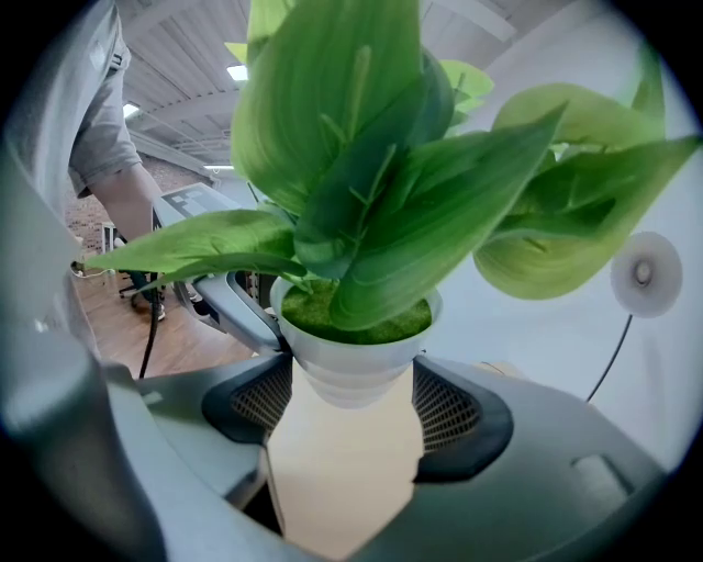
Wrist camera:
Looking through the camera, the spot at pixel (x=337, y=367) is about 70 millimeters away.
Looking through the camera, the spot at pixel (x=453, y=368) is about 67 millimeters away.
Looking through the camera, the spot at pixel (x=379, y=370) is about 73 millimeters away.
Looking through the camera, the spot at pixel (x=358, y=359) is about 66 millimeters away.
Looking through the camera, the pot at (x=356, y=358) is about 66 millimeters away.
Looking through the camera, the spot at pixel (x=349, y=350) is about 63 millimeters away.
